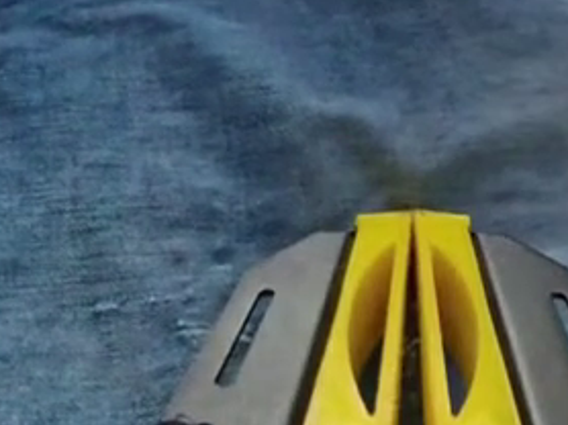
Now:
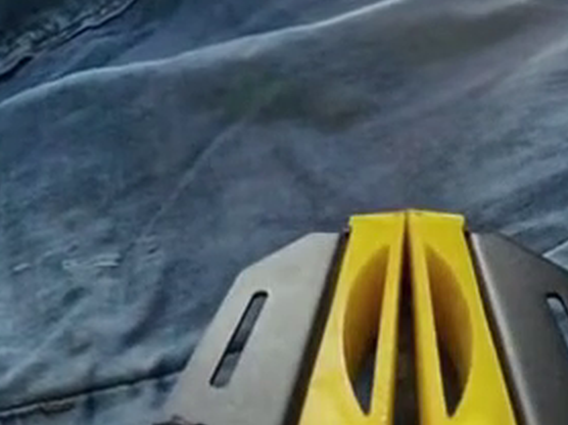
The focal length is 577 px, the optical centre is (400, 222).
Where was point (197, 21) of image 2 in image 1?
out of view
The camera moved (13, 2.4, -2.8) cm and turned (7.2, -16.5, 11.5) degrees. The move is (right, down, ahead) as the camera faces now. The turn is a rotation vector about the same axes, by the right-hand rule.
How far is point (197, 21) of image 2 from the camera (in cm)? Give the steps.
In image 1: out of view, so can't triangulate
Depth by eye ≈ 30.0 cm
